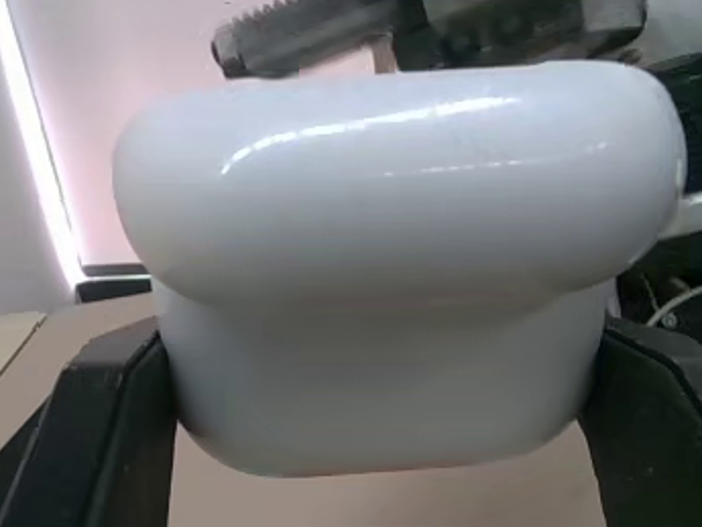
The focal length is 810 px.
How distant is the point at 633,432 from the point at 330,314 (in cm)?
3.4

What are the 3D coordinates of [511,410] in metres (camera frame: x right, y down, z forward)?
(0.018, 0.017, 0.092)

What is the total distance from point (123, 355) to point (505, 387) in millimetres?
42

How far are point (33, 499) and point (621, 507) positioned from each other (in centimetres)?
6.0

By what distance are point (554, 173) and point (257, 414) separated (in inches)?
1.66

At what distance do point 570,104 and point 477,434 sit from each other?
0.130ft

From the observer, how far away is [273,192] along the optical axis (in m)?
0.071

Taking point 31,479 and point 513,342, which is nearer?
point 31,479

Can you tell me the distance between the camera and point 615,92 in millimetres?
75

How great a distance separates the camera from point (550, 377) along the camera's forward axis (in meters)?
0.090

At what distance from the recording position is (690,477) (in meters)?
0.071

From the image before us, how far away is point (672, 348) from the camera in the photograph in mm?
84

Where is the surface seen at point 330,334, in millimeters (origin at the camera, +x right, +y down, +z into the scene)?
(-2, 8, 86)

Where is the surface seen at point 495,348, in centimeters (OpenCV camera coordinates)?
(1.5, 0.9, 8.8)

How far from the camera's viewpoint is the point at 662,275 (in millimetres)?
259

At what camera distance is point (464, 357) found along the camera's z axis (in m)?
0.088

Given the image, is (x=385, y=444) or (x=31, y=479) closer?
(x=31, y=479)

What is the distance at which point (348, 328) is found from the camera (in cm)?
8.5

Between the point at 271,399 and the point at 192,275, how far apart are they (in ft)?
0.072

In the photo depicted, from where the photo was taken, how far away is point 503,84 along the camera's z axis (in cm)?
7.6
